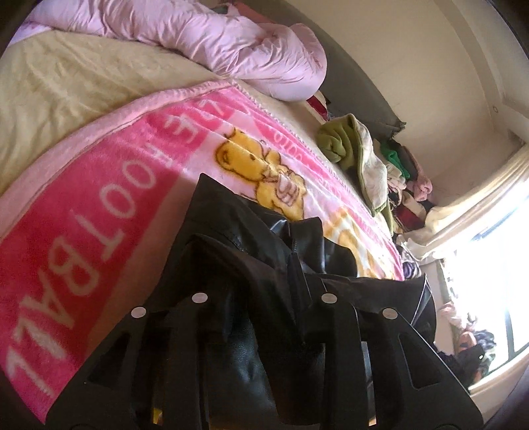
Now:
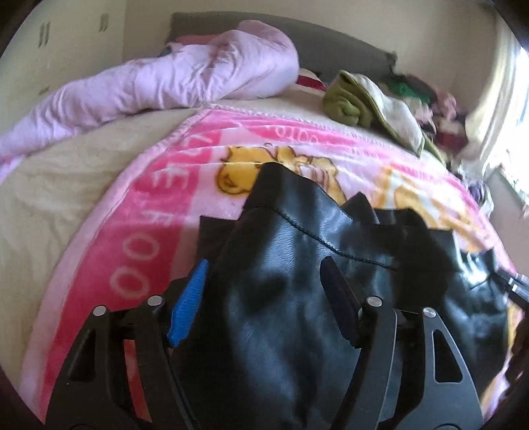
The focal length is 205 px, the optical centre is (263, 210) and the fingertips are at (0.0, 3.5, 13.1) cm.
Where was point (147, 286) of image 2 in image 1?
[134, 211]
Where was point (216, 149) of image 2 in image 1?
[225, 123]
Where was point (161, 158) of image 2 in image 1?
[179, 105]
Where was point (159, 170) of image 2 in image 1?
[174, 116]
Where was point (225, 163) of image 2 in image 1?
[228, 140]
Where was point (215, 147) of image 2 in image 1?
[224, 122]
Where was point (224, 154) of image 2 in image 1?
[229, 131]
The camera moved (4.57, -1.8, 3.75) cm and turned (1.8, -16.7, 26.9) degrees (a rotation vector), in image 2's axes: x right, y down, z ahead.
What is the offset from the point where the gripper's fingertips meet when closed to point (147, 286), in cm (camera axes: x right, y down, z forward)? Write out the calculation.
Same point in image 1: (134, 211)
Lens distortion: noticeable, but triangulation still works here
With the camera's turn undone = (134, 211) rotated by (-1.8, 16.7, -26.9) degrees = (218, 256)
Shift in x = 218 − 147 = 71 px
Pixels from centre = 218 − 263 = -45 px
Depth = (focal length × move right − pixels from centre × move ahead) / shift = (205 × 4.57 − (-45) × 3.75) / 71 = (936.85 − (-168.75)) / 71 = 1105.6 / 71 = 15.6 cm
Right of the camera ≈ -10.7 cm
Down from the camera ≈ 7.0 cm
From the fingertips = (right, down, depth) − fingertips = (-10.7, 7.0, 15.6) − (0.0, 3.5, 13.1) = (-10.7, 3.5, 2.5) cm
Would closing now pinch that exact spot? no
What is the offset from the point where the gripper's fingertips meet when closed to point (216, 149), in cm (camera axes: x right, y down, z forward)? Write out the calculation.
Same point in image 1: (225, 123)
Lens distortion: too large to triangulate
Depth ≈ 31.6 cm
Right of the camera ≈ -7.7 cm
Down from the camera ≈ -10.1 cm
From the fingertips = (right, down, depth) − fingertips = (-7.7, -10.1, 31.6) − (0.0, 3.5, 13.1) = (-7.7, -13.6, 18.5) cm
Would closing now pinch that exact spot? no
